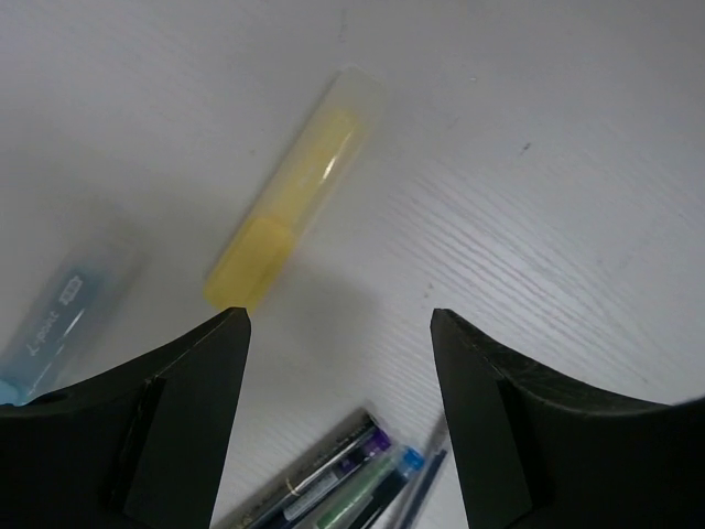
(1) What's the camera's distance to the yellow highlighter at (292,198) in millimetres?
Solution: 189
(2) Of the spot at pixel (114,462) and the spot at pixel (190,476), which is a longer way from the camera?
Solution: spot at pixel (190,476)
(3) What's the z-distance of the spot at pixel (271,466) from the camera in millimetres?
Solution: 199
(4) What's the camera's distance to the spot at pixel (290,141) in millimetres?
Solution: 191
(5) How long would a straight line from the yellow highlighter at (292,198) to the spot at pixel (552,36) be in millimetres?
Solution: 141
